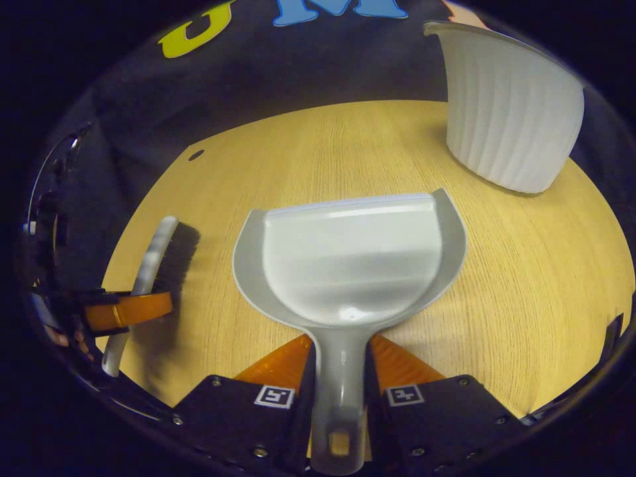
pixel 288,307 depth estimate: 6.4 inches
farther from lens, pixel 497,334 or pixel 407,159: pixel 407,159
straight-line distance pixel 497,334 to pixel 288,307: 6.9 inches
